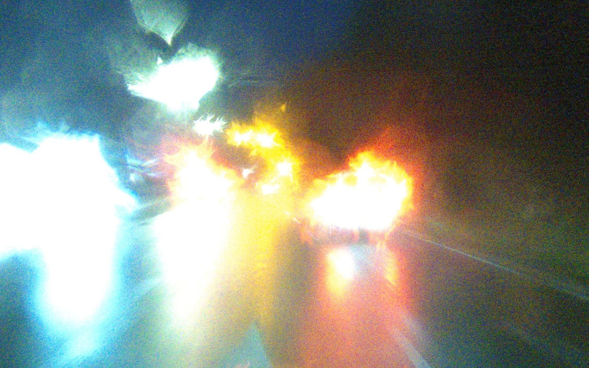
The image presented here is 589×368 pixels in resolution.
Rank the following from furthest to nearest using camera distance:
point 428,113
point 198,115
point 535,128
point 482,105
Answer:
point 198,115 → point 428,113 → point 482,105 → point 535,128

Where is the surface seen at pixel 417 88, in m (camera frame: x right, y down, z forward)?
(6.95, -5.13, 30.94)

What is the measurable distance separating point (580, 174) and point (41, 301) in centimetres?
1291

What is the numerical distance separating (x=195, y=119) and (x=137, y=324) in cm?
4892

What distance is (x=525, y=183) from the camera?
42.2ft

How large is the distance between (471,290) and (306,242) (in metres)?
6.41

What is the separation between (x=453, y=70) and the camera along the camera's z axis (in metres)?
26.1

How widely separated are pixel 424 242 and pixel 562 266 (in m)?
4.74

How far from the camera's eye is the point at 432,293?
311 inches

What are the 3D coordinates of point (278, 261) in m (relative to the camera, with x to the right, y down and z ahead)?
(-0.33, 1.48, 10.96)

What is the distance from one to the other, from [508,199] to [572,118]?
6993 millimetres

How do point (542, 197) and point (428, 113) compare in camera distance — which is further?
point (428, 113)

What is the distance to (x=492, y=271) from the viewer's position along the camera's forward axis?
10.2 m

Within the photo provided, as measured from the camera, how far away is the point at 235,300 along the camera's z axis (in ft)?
24.2

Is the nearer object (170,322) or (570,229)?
(170,322)

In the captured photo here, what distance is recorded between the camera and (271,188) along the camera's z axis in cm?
4975

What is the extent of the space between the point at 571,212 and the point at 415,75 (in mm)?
16626

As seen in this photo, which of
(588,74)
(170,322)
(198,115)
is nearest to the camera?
(170,322)

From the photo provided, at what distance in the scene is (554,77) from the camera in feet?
61.3

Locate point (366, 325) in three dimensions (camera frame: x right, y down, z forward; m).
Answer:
(0.82, 1.54, 6.20)

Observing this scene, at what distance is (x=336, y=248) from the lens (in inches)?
564

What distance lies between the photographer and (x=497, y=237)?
13643mm
